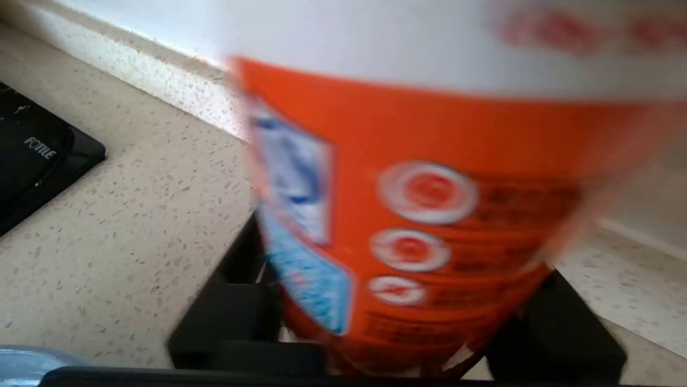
| the surface at x=158, y=34 depth (from camera) | 9.0 in |
| the black hob @ x=32, y=162 ↔ the surface at x=44, y=125 distance | 1.4 in |
